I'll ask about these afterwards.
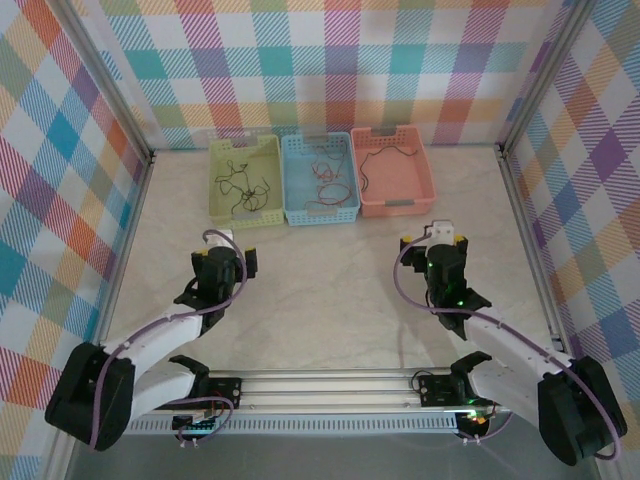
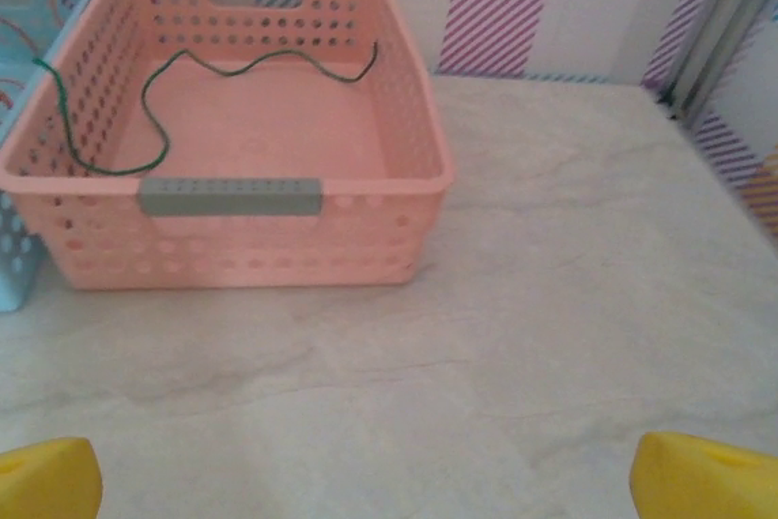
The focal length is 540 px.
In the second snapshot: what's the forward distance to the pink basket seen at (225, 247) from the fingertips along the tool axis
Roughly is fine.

About 18 cm.

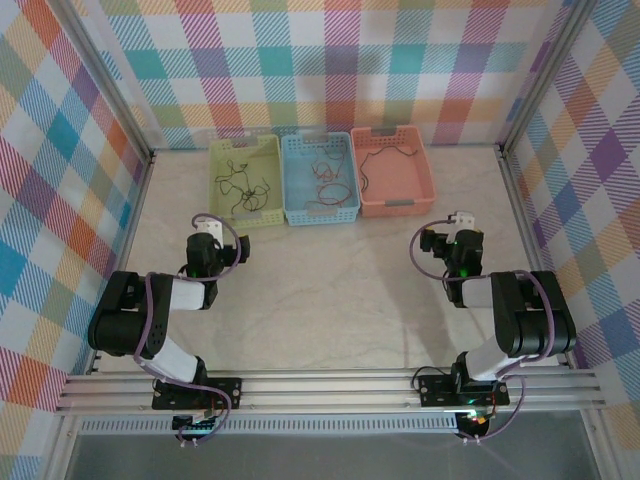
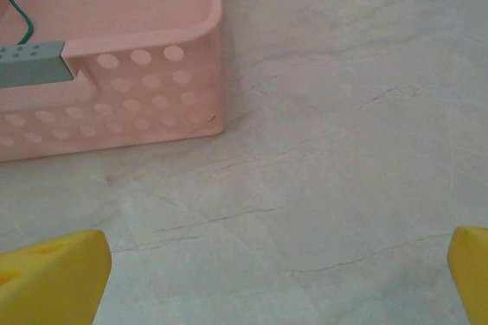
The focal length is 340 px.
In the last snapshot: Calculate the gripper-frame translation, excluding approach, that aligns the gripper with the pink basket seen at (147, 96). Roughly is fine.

Left: 6 cm, then up: 1 cm.

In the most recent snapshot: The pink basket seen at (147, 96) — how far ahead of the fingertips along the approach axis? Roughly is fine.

About 9 cm.

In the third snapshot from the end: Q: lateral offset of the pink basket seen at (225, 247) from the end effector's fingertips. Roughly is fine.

Left: 7 cm.

